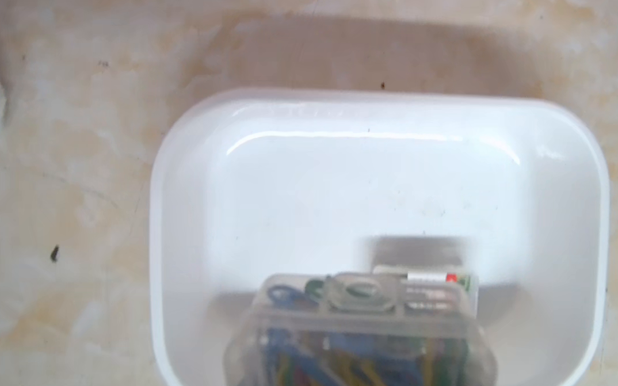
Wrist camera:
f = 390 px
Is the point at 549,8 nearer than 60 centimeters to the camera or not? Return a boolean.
True
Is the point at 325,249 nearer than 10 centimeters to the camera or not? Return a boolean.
False
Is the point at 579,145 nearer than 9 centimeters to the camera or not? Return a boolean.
False
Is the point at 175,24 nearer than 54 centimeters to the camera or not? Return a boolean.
True
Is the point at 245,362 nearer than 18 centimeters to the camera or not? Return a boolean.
True
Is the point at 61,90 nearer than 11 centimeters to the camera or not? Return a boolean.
False
